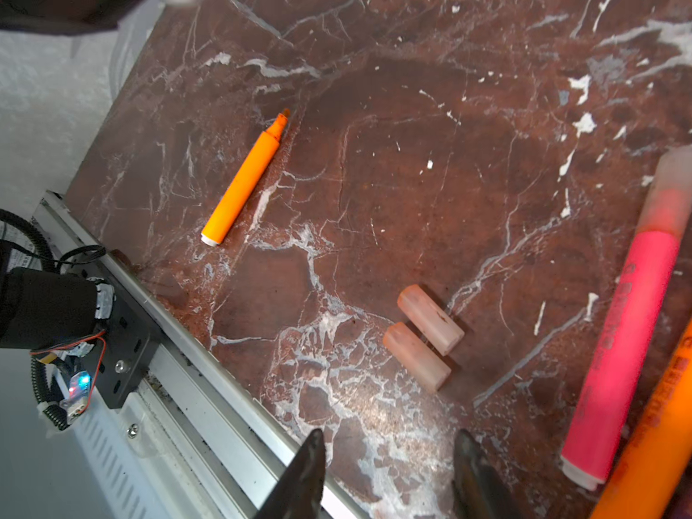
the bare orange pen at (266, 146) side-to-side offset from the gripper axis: 94 millimetres to the left
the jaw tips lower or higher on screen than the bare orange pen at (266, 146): lower
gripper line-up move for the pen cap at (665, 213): 116 millimetres to the right / 52 millimetres up
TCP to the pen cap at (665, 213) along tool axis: 57 millimetres
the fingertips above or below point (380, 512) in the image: above
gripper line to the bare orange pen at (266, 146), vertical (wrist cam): 61 millimetres up
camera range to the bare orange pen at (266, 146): 248 millimetres
